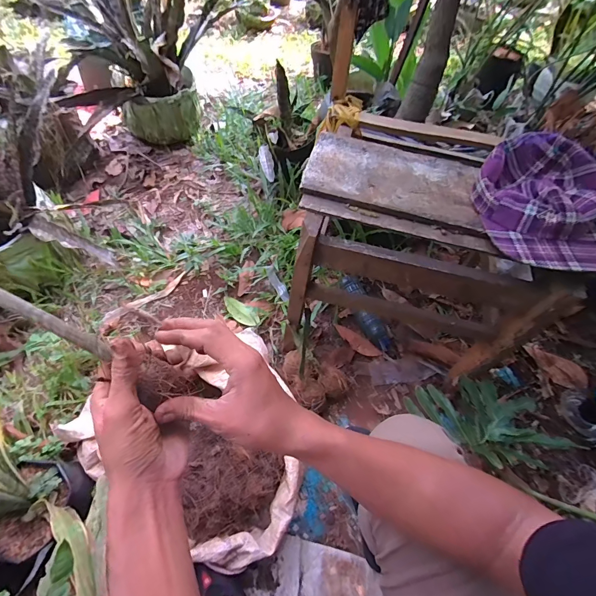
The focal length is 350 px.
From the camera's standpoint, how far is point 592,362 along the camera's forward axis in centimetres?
101.5

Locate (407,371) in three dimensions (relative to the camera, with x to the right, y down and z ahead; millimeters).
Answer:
(286, 192, 926)

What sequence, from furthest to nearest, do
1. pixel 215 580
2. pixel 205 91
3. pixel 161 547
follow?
1. pixel 205 91
2. pixel 215 580
3. pixel 161 547

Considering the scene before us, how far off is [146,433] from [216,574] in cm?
50.1

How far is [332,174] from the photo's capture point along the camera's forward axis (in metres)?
0.615

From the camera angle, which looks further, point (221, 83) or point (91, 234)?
point (221, 83)

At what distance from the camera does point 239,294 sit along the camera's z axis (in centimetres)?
101.4

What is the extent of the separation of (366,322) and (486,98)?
1.333 m

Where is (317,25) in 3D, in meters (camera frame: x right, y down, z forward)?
(0.121, -1.788, 2.296)

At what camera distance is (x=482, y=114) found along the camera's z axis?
1654 millimetres

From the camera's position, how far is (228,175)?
1.325 m

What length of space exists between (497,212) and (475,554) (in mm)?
470

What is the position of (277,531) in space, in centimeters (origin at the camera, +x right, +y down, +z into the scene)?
(-3.7, 41.5, 61.9)

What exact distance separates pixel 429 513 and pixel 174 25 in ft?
4.952

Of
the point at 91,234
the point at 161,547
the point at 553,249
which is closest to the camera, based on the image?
the point at 161,547

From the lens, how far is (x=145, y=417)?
26.0 centimetres

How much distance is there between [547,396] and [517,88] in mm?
1591

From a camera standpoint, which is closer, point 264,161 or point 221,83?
point 264,161

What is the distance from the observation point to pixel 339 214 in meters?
0.575

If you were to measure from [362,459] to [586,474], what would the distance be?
2.740 ft

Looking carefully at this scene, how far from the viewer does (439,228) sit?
57.7 cm

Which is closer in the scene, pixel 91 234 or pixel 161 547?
pixel 161 547

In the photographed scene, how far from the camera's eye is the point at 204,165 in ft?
4.547
